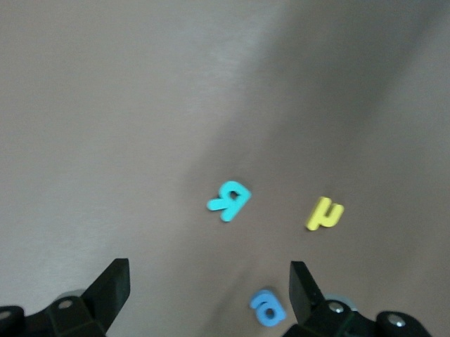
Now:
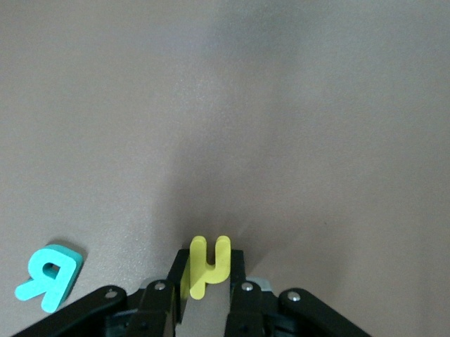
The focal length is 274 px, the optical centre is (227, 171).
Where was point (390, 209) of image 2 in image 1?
[424, 206]
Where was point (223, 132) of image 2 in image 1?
[347, 139]
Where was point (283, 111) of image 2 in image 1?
[382, 137]
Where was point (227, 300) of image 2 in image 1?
[325, 238]
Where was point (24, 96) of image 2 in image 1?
[238, 86]
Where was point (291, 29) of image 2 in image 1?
[397, 92]
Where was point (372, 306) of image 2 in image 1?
[401, 259]
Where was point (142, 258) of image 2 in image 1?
[283, 202]
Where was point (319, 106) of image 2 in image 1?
[401, 139]
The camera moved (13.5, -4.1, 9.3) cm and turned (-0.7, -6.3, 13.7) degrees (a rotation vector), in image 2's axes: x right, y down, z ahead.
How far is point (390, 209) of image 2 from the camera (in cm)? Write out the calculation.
In image 1: (424, 206)
Lens distortion: small
With the camera's turn undone = (424, 206) rotated by (0.7, 6.3, -13.7) degrees = (476, 150)
Shift in x = 476 - 390 = 86 px
Pixels from centre = 476 - 227 = 249 px
Depth = (focal length * move right - pixels from centre * move ahead) / shift = (274 * 13.5 - 249 * 9.3) / 86 = (3699 - 2315.7) / 86 = 1383.3 / 86 = 16.1 cm
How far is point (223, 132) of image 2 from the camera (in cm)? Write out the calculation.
In image 1: (347, 139)
Lens distortion: small
With the camera's turn undone = (347, 139) rotated by (0.7, 6.3, -13.7) degrees = (373, 101)
Shift in x = 373 - 223 = 150 px
Pixels from centre = 373 - 227 = 146 px
Depth = (focal length * move right - pixels from centre * move ahead) / shift = (274 * 13.5 - 146 * 9.3) / 150 = (3699 - 1357.8) / 150 = 2341.2 / 150 = 15.6 cm
